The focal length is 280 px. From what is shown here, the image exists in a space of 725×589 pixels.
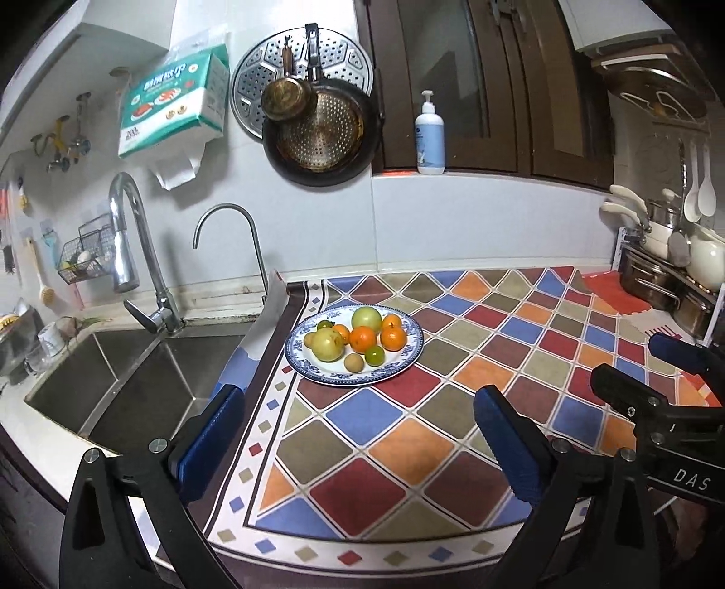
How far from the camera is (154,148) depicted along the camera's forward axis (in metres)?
0.36

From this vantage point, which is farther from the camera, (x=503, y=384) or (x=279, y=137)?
(x=279, y=137)

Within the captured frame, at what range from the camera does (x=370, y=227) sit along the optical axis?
568 millimetres

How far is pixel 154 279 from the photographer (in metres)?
0.50

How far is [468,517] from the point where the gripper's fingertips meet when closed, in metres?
0.19

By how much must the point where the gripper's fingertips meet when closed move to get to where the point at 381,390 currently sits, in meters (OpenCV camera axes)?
(0.030, 0.074, 0.222)

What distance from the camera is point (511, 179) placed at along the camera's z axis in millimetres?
523

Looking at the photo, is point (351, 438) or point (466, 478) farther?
point (351, 438)

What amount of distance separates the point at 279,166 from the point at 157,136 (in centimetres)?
26.6

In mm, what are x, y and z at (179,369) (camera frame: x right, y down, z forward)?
(-352, 121, 455)

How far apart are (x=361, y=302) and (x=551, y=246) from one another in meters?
0.51

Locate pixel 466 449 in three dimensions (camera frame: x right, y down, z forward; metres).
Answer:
(0.116, 0.153, 0.257)

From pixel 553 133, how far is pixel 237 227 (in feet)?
2.75

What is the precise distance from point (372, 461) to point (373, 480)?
0.078 ft

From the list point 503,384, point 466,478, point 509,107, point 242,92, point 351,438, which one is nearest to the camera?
point 466,478

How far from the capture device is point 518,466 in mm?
67

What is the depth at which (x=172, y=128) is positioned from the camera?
1.111 feet

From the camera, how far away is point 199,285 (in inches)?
24.67

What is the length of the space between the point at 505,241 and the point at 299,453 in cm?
60.0

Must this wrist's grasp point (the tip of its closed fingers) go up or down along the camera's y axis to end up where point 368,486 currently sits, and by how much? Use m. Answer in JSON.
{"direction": "down", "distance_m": 0.140}

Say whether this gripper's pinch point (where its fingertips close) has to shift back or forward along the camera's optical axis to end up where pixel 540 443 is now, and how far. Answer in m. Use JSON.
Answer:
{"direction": "back", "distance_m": 0.066}

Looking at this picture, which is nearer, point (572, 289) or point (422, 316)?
point (422, 316)

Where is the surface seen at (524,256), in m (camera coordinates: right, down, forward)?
(0.408, -0.127, 0.591)

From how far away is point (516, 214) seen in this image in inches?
21.41

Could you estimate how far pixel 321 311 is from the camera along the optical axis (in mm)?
534

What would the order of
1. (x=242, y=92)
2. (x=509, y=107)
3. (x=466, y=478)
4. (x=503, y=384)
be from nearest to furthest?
(x=466, y=478) → (x=503, y=384) → (x=242, y=92) → (x=509, y=107)

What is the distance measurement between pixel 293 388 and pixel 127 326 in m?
0.66
